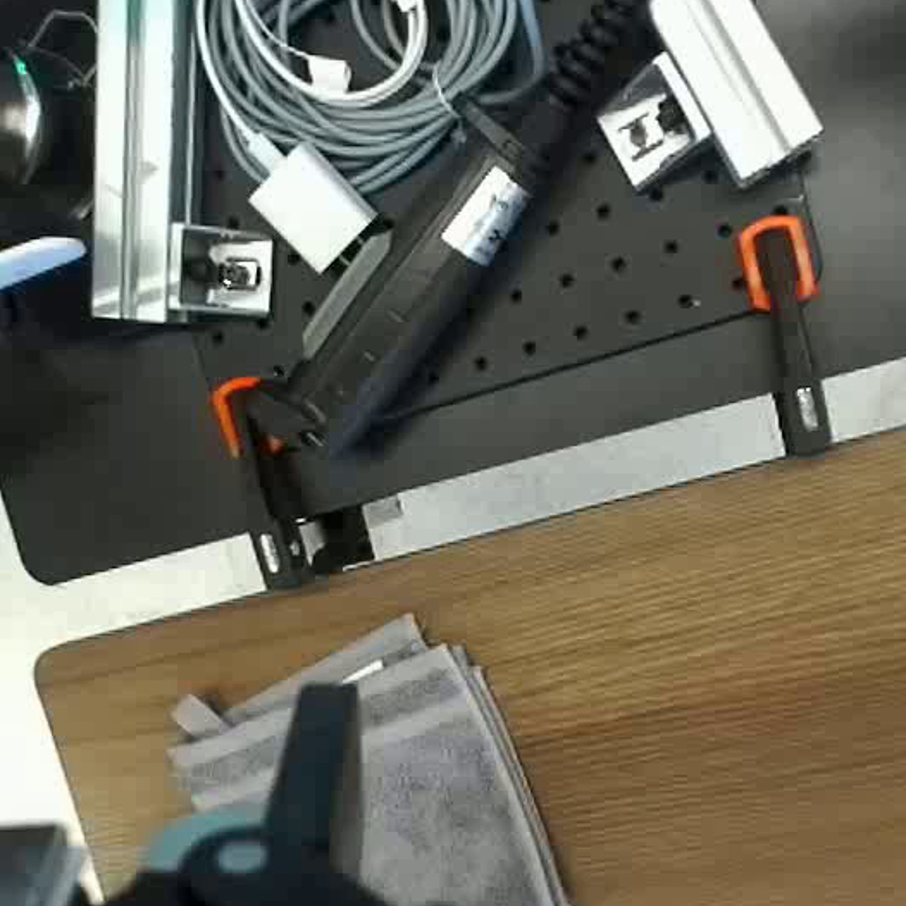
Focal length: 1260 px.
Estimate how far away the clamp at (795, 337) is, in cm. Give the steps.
Actual size ≈ 11.3 cm
Endpoints: (767, 217), (822, 451)
Size in pixels = sqrt((822 - 767)^2 + (451 - 217)^2) = 240 px
Distance from the camera = focal length * actual size / size in pixels = 1260 * 11.3 / 240 = 59.3 cm
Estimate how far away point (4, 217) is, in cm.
54.6
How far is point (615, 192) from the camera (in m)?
0.597
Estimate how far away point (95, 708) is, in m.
0.723
